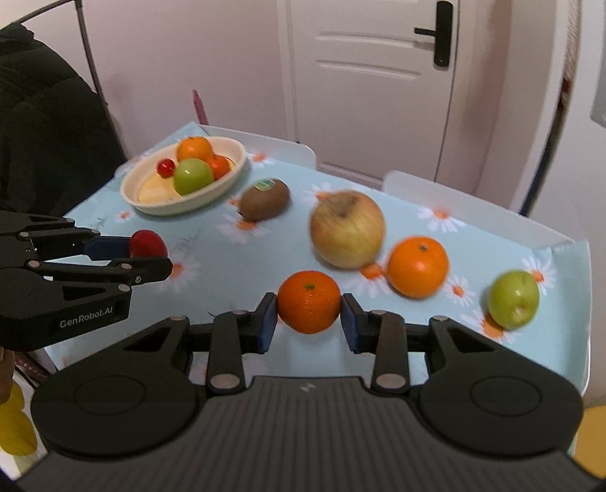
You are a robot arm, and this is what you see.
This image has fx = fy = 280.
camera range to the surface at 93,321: 0.102 meters
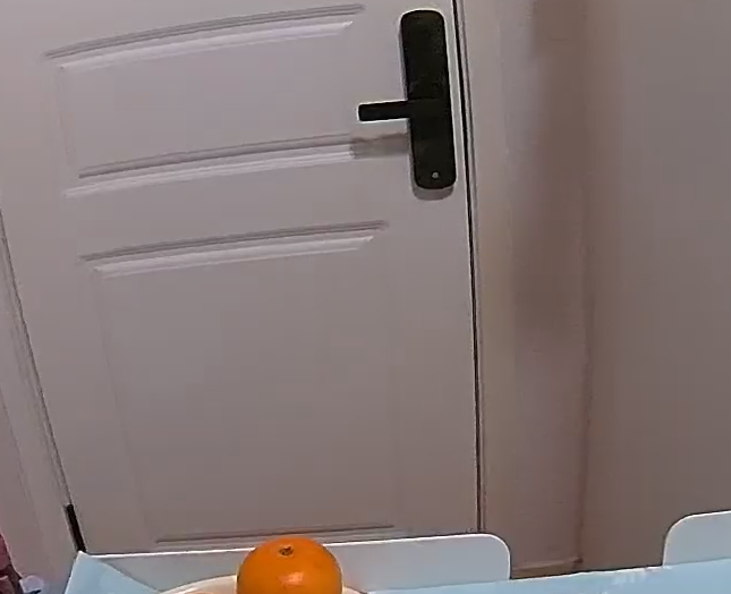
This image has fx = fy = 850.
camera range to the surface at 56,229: 1.321 meters
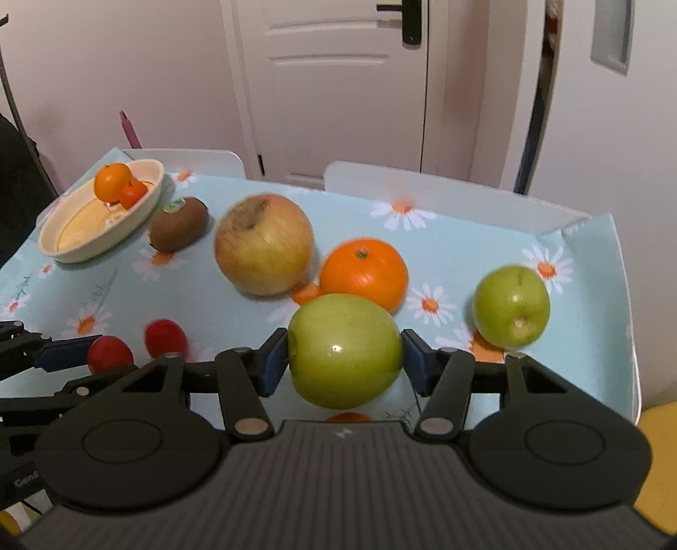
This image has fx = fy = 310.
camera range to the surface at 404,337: 0.125 meters
